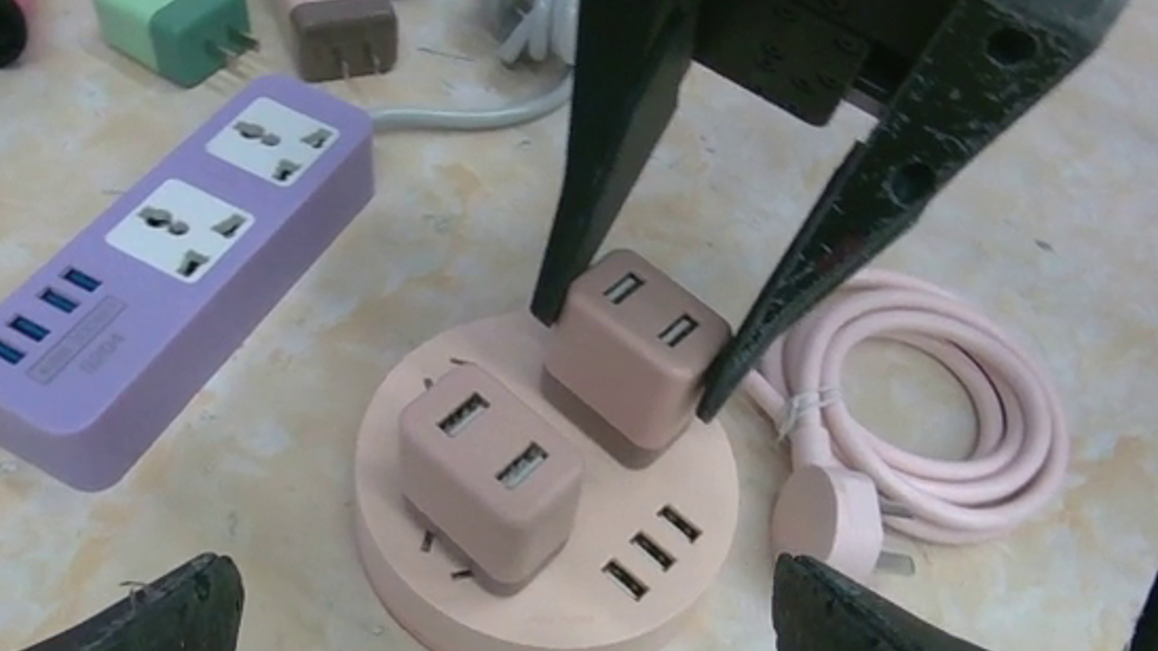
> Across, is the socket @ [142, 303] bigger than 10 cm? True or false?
False
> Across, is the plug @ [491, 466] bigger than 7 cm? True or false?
False
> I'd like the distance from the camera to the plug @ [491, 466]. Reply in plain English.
Depth: 19.7 cm.
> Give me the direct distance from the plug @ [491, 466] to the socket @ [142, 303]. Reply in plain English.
Looks like 13.3 cm.
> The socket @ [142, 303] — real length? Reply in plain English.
around 16.0 cm
